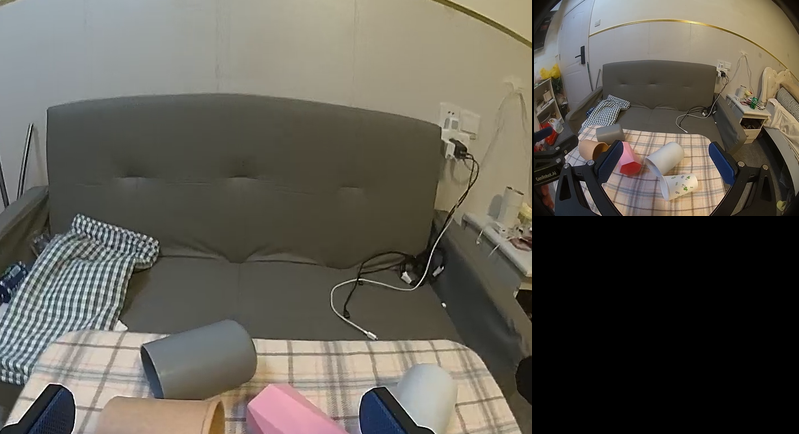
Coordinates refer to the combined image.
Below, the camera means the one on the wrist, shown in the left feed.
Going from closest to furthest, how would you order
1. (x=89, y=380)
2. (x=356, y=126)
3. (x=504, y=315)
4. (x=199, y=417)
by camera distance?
(x=199, y=417) → (x=89, y=380) → (x=504, y=315) → (x=356, y=126)

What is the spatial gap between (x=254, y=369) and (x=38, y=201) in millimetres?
908

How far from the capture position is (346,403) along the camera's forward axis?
32.8 cm

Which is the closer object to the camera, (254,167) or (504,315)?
(504,315)

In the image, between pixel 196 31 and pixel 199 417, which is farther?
pixel 196 31

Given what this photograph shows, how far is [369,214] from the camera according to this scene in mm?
966

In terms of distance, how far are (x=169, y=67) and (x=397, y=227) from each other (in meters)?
0.795

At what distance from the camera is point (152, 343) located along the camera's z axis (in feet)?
0.960

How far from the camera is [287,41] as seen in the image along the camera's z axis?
913mm

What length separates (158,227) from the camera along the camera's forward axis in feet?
3.074

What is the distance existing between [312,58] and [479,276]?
730mm

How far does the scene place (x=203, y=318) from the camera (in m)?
0.733

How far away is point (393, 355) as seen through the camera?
1.322ft

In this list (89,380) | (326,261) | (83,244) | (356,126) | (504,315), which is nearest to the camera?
(89,380)

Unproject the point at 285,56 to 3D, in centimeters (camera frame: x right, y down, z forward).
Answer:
(6.9, -46.3, 92.9)

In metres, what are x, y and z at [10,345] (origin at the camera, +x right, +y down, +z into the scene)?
(-0.520, 0.240, 0.536)

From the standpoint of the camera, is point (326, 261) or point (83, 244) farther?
point (326, 261)

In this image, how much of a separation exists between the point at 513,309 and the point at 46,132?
4.332 ft

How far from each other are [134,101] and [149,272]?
471mm

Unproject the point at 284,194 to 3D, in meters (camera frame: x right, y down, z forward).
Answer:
(0.049, -0.062, 0.940)

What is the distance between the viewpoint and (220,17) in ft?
2.870

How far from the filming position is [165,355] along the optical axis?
280 mm

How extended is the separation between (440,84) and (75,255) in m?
1.184
